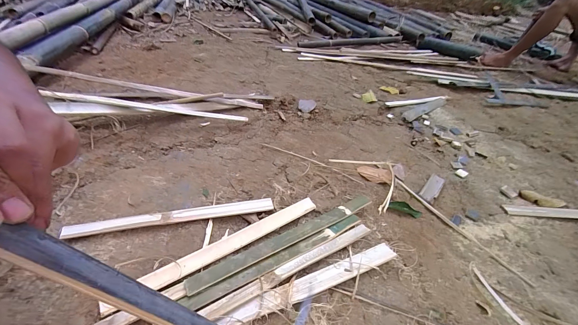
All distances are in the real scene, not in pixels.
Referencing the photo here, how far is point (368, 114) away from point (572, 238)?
0.625 metres

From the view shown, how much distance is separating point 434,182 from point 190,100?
2.655 feet

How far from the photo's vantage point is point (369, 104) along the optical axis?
104.7cm

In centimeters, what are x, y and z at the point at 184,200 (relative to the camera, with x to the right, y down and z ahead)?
(-23.8, 8.6, 59.0)

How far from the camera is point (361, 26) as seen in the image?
221.3 centimetres

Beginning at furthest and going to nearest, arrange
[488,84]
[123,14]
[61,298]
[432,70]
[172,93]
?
[123,14] > [432,70] > [488,84] > [172,93] > [61,298]

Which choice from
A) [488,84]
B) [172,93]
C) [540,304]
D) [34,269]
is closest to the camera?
[34,269]

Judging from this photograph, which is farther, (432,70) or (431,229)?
(432,70)

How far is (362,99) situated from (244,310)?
3.054ft

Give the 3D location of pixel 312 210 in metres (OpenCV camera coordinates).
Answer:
(0.052, 0.105, 0.574)

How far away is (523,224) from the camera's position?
603mm

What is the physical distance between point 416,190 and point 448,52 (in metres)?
1.539

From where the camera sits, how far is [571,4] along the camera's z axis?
154.0cm

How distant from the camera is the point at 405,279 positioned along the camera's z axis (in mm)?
488

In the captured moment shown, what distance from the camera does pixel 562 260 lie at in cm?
54.1

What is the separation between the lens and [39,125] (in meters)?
0.161

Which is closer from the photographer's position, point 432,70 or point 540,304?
point 540,304

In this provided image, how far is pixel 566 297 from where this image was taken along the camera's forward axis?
483 millimetres

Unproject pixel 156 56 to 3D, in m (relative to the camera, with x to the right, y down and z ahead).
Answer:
(-0.739, -0.590, 1.448)

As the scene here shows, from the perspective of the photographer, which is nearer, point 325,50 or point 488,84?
point 488,84

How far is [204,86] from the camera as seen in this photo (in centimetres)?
110.6

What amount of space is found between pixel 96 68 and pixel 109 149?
2.415ft

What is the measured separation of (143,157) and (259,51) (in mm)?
1194
